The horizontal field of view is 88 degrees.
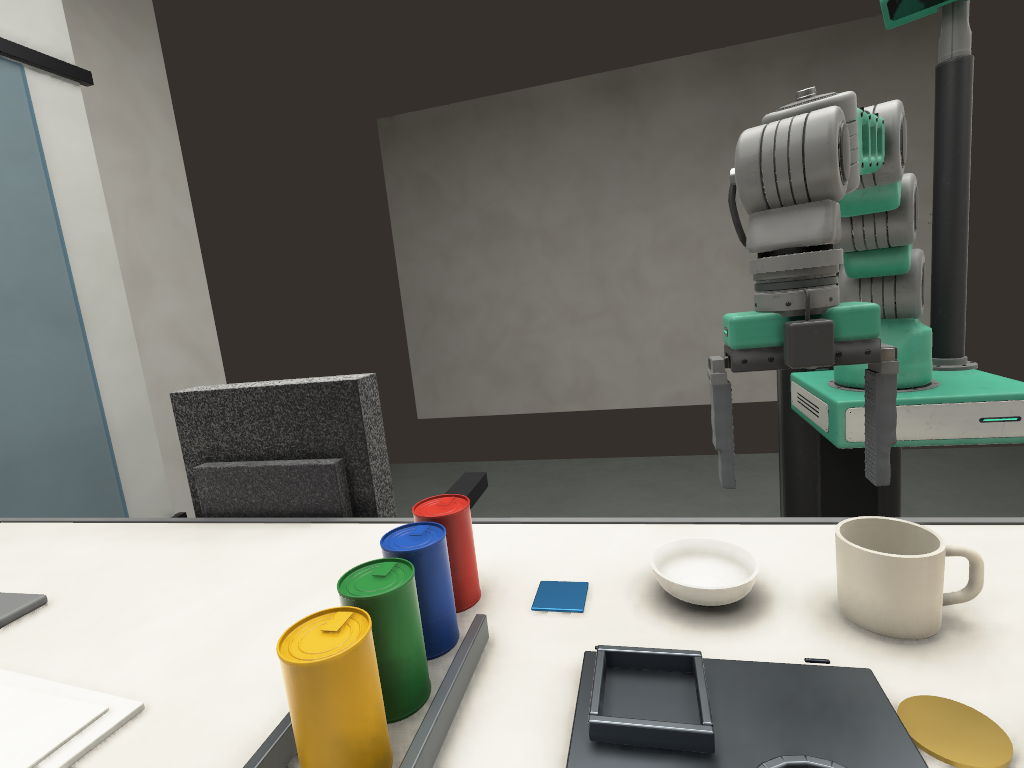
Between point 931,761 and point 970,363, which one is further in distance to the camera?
point 970,363

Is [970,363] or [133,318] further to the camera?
[133,318]

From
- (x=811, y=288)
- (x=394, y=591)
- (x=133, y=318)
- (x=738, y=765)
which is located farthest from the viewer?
(x=133, y=318)

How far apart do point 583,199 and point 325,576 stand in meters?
4.665

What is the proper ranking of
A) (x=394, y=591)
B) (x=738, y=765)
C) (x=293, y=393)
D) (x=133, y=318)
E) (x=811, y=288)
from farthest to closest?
(x=133, y=318)
(x=293, y=393)
(x=394, y=591)
(x=811, y=288)
(x=738, y=765)

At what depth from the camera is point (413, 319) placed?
547.9 centimetres

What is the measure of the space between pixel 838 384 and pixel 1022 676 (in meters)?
0.607

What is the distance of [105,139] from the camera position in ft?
7.646

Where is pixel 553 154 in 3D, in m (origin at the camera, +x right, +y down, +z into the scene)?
(0.378, -2.088, 4.867)

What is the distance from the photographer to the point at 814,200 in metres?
0.420

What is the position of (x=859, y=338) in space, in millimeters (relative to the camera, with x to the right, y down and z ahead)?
(277, -36, 427)

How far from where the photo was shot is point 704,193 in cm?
463.3

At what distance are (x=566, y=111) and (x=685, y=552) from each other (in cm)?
490.4

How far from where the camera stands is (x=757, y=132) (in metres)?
0.426

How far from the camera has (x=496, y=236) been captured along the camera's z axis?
5.125 metres

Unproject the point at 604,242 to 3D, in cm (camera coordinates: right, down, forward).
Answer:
(84.8, -129.7, 490.2)

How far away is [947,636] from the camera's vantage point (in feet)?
1.624

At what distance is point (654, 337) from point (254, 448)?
438.0cm

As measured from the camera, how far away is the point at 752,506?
8.881 ft

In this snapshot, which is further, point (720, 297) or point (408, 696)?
point (720, 297)

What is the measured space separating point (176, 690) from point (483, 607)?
0.318m

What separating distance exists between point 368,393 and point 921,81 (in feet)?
17.160

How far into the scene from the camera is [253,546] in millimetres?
861
